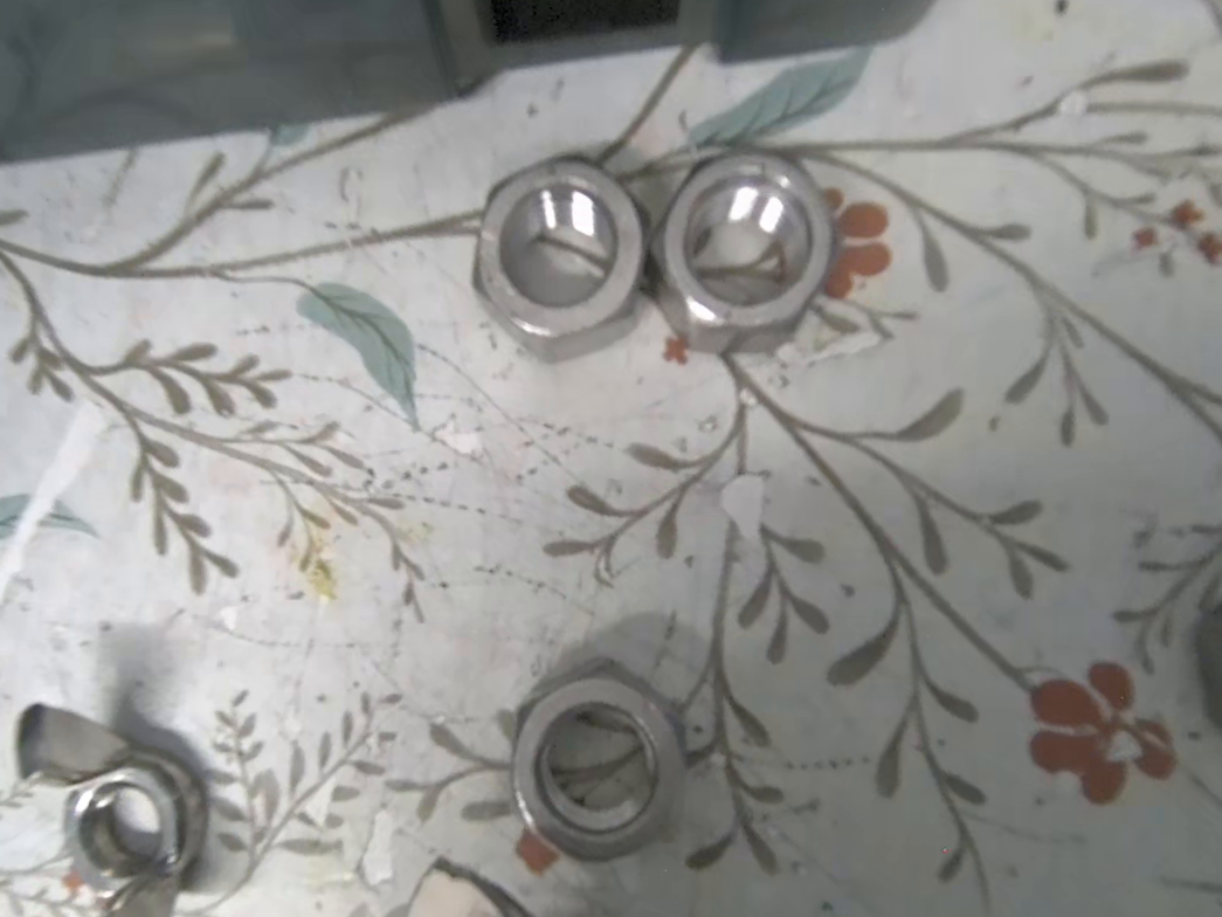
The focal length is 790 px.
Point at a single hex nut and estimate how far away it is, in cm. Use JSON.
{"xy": [598, 763], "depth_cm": 11.7}
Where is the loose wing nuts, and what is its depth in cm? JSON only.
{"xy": [124, 824], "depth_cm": 12.6}
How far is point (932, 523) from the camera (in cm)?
11.6
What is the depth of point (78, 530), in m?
0.130
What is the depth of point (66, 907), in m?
0.127
